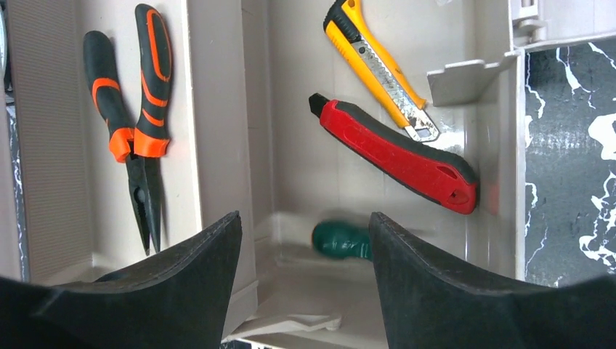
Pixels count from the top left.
What is the direct line distance between point (455, 243) and point (135, 84)? Answer in cm. Use a full sentence. -> The real-world distance between point (455, 243) and point (135, 84) is approximately 27.2 centimeters.
What is the direct line distance between point (298, 94) and point (126, 90)? Answer in cm. Use a full sentence. -> The real-world distance between point (298, 94) and point (126, 90) is approximately 14.8 centimeters.
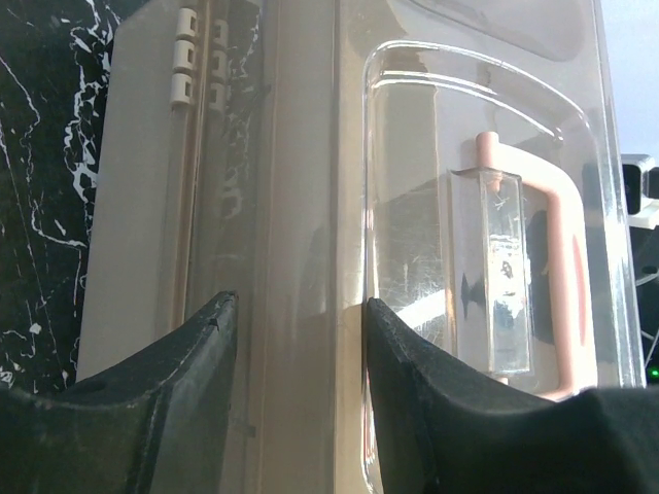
What is the direct line distance between point (337, 440) and point (379, 206)? Answer in cm. Use a full sentence. -> The real-world distance between point (337, 440) and point (379, 206) is approximately 8.9 centimeters.
What is the direct line distance between point (548, 263) and point (83, 51)? Answer in cm. Use a full sentence. -> The real-world distance between point (548, 263) and point (83, 51) is approximately 32.5 centimeters.
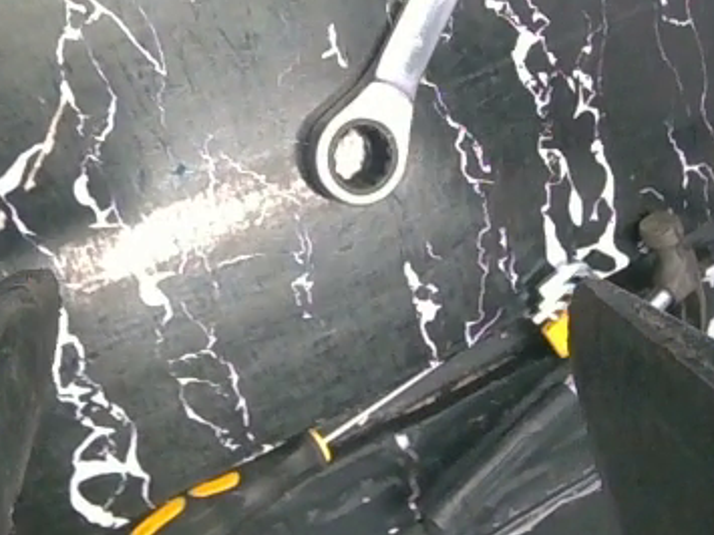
What is the direct line distance between point (644, 415) and point (373, 216)? Answer in cm. Use a full sentence. -> The real-world distance between point (644, 415) and point (373, 216) is approximately 21.7 centimeters.
What is the direct line distance between point (570, 489) and point (153, 79)? Answer in cm. Use a full sentence. -> The real-world distance between point (570, 489) and point (153, 79) is approximately 25.1 centimeters.
